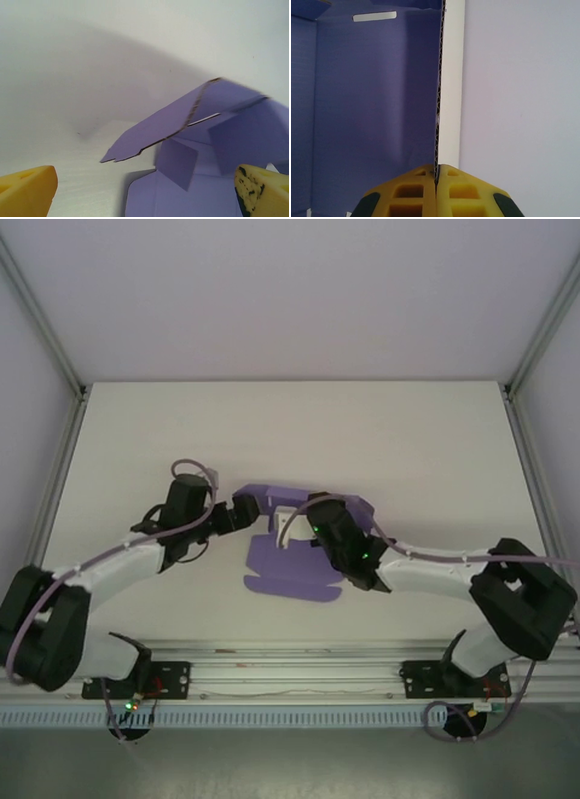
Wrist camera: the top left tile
[request] is the paper box seen at (198, 181) more right than the gripper fingers
Return a boolean.
[reply] True
[request] What is the depth gap between the gripper fingertips and the paper box seen at (198, 181), along the approach direction only? Answer in inches.
[reply] 3.5 in from the fingertips.
[request] Which one, up or down in the camera frame, makes the tool point straight at the paper box seen at (198, 181)?
[reply] Move the hand down.
